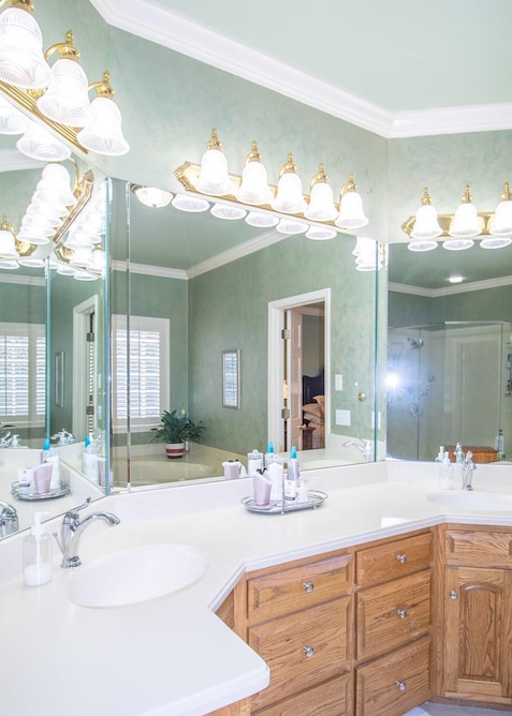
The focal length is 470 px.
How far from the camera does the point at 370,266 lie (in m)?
2.51

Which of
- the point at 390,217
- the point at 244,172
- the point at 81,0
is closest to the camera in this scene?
the point at 81,0

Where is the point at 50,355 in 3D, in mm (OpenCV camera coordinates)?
(-593, -2, 1419)

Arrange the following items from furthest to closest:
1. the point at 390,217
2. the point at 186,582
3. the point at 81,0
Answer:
the point at 390,217
the point at 81,0
the point at 186,582

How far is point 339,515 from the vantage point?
1.80 metres

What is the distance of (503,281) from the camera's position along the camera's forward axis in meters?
2.45

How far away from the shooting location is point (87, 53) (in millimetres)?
1748

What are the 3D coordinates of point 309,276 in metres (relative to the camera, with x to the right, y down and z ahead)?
(0.26, -0.39, 2.28)

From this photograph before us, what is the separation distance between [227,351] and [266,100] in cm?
115

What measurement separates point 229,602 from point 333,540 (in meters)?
0.42

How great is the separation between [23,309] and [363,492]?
1.63 m

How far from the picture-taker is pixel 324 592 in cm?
150

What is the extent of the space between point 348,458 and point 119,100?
1.82 m

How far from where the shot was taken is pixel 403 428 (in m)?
2.48

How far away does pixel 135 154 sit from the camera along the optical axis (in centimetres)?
188

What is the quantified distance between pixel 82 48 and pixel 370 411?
1.92 meters

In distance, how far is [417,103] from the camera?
8.01 ft

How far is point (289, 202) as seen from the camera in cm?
216

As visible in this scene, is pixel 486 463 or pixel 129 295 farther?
pixel 486 463

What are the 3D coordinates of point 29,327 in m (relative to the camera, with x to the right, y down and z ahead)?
(-0.60, -0.08, 1.31)

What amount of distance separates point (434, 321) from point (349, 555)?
1.45 metres

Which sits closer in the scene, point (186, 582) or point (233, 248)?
point (186, 582)
